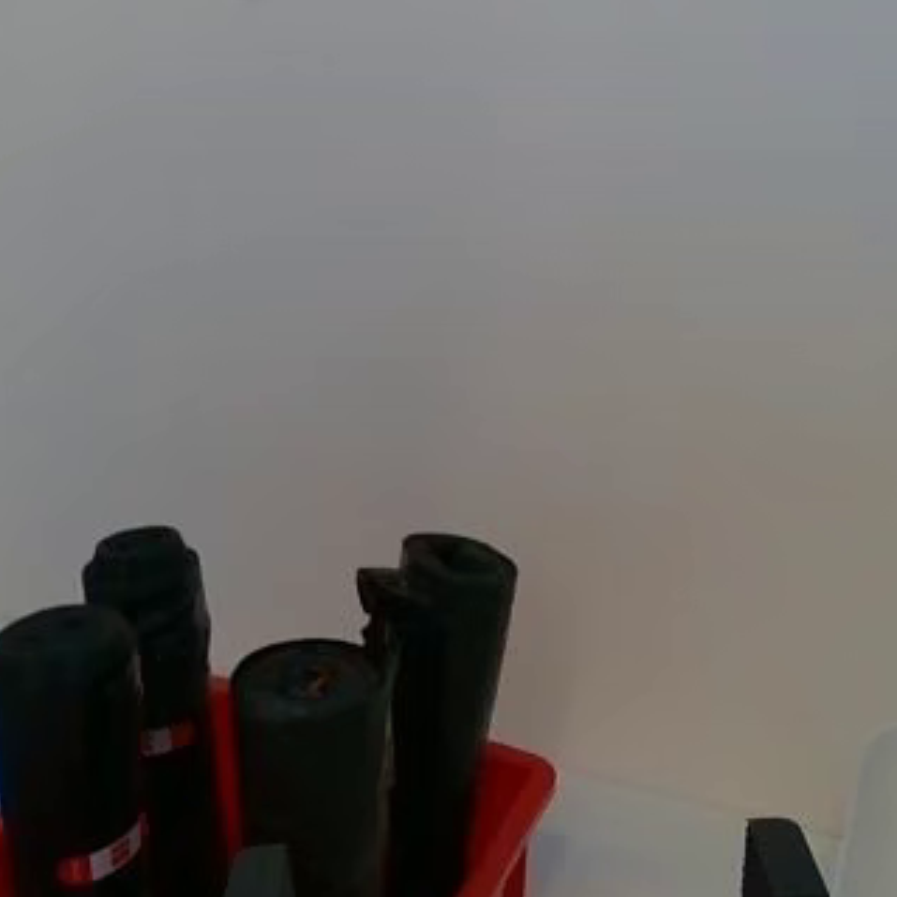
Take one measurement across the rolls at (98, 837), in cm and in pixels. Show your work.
True size ≈ 4.0 cm
Endpoints: (10, 849), (147, 831)
Size in the image = sqrt((147 - 10)^2 + (849 - 831)^2) = 138 px
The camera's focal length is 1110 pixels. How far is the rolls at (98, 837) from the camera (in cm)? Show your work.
Depth = focal length * true size / size in the image = 1110 * 4.0 / 138 = 32.2 cm
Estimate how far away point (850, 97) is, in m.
0.396
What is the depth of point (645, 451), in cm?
48.2
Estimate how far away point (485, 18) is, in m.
0.437
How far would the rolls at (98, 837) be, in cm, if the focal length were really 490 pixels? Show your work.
Depth = focal length * true size / size in the image = 490 * 4.0 / 138 = 14.2 cm
